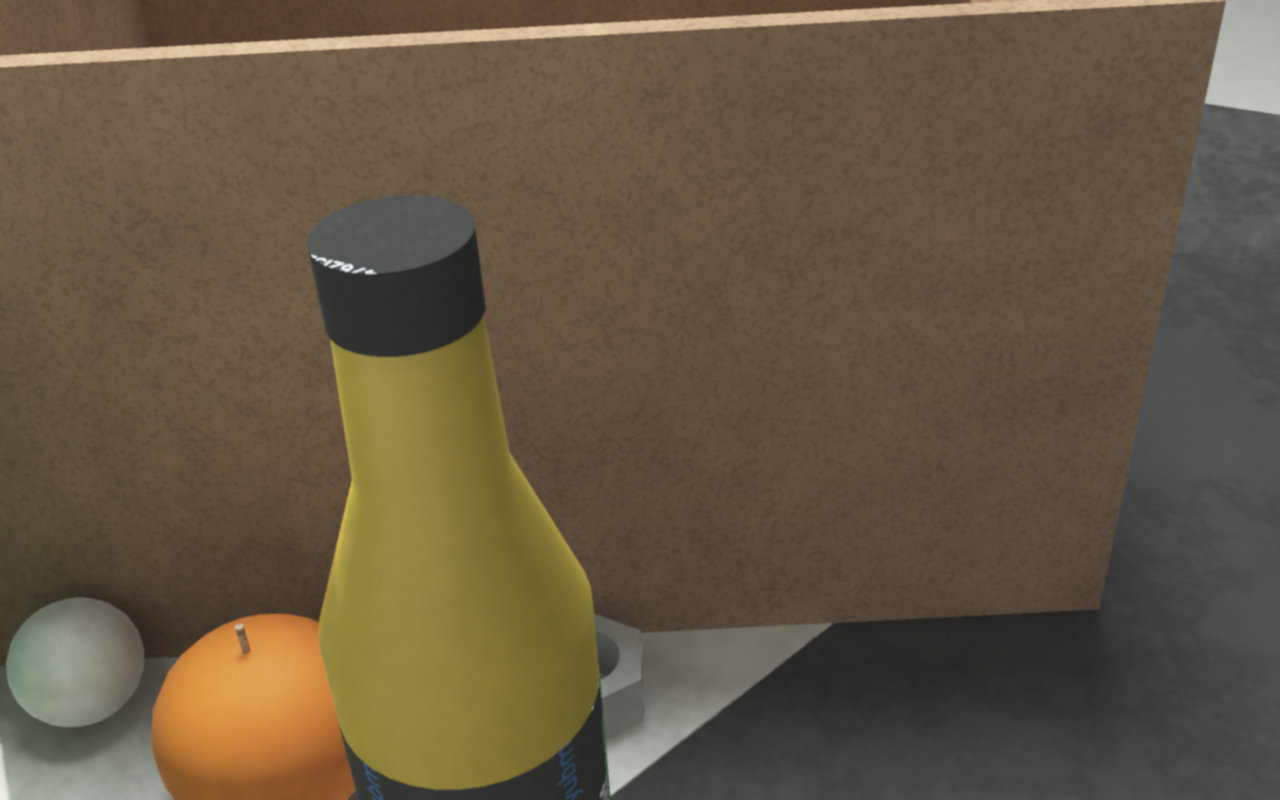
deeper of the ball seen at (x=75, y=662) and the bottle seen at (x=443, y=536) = ball
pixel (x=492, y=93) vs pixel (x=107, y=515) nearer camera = pixel (x=492, y=93)
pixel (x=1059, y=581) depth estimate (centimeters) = 47
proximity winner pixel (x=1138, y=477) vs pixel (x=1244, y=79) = pixel (x=1138, y=477)
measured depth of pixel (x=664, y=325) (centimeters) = 40
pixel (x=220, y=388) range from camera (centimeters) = 41
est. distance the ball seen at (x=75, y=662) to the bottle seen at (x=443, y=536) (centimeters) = 23
